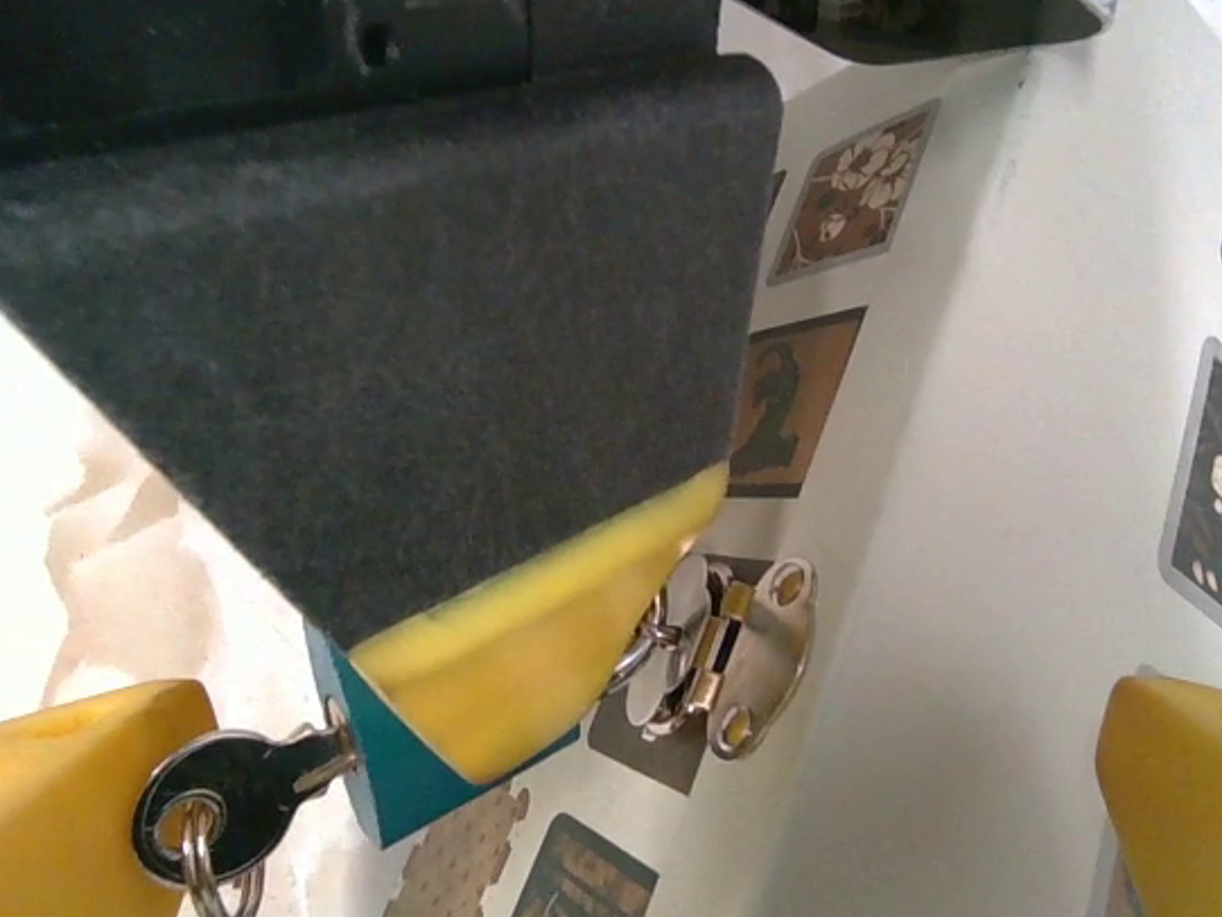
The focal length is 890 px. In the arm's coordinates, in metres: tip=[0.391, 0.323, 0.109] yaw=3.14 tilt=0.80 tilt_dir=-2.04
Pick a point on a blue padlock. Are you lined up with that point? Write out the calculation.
Blue padlock: at (394, 775)
Spot straight below the gripper: (621, 715)
Error right in the image: about -0.027 m
Error up in the image: about -0.003 m
Image right, in the arm's axes = (cos(yaw), sin(yaw)) = (cos(3.14), sin(3.14)) = (-1.000, 0.002)
Image up, in the arm's axes = (-sin(yaw), cos(yaw)) = (-0.002, -1.000)
Move = error right * image right + error up * image up = -0.027 * (-1.000, 0.002) + (-0.003) * (-0.002, -1.000) = (0.027, 0.003) m
Goal = tip + move = (0.391, 0.323) + (0.027, 0.003) = (0.418, 0.326) m
Length of the move = sqrt(0.027^2 + 0.003^2) = 0.027 m
Lined up (within 0.02 m)? 0.027 >= 0.02, so no
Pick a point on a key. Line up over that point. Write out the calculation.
Key: at (211, 800)
Spot straight below the gripper: (621, 715)
Error right in the image: about -0.043 m
Error up in the image: about -0.005 m
Image right, in the arm's axes = (cos(yaw), sin(yaw)) = (cos(3.14), sin(3.14)) = (-1.000, 0.002)
Image up, in the arm's axes = (-sin(yaw), cos(yaw)) = (-0.002, -1.000)
Move = error right * image right + error up * image up = -0.043 * (-1.000, 0.002) + (-0.005) * (-0.002, -1.000) = (0.043, 0.005) m
Goal = tip + move = (0.391, 0.323) + (0.043, 0.005) = (0.434, 0.328) m
Length of the move = sqrt(0.043^2 + 0.005^2) = 0.043 m
Lined up already (within 0.02 m)? 0.043 >= 0.02, so no
